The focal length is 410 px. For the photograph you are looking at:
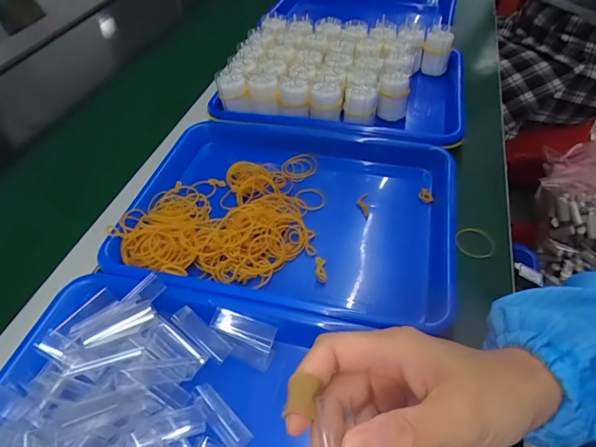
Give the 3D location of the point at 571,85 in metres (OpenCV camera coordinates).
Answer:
(0.587, -0.297, 0.881)

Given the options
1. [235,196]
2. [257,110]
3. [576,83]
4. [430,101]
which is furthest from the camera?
[576,83]

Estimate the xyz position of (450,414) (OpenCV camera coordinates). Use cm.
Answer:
(7.2, 9.0, 19.2)

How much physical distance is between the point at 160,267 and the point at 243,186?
127 mm

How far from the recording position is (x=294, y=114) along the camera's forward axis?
51.8cm

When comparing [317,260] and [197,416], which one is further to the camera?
[317,260]

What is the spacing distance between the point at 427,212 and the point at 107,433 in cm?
35.3

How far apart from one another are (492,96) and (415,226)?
348 millimetres

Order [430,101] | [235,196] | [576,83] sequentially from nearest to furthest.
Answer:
[235,196] < [430,101] < [576,83]

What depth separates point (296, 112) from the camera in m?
0.515

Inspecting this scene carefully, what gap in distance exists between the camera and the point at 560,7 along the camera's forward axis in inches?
35.41

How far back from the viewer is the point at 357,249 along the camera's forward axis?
1.369 feet

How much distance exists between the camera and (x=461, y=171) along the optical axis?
510 millimetres

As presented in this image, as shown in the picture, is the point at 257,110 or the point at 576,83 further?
the point at 576,83

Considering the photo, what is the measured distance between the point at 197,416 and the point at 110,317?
109 mm

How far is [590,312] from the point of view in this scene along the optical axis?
0.259 meters

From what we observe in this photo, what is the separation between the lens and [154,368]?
0.311 metres

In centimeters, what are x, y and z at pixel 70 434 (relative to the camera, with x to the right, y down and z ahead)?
(-14.8, 13.7, 26.7)

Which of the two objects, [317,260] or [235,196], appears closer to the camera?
[317,260]

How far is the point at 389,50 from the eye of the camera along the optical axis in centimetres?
55.1

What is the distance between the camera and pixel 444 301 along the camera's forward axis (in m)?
0.369

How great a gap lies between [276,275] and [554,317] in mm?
226

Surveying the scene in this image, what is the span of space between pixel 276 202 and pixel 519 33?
0.885 metres
